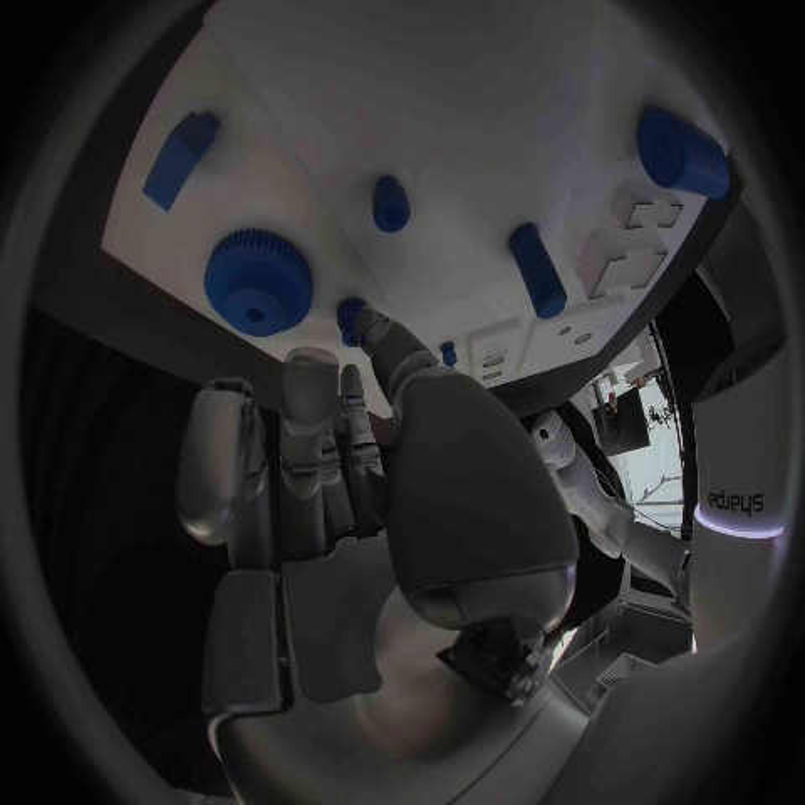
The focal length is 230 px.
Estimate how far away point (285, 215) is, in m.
0.082
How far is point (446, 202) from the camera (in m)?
0.078
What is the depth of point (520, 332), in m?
0.196
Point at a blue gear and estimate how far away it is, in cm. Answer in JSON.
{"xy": [255, 282], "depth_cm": 9.0}
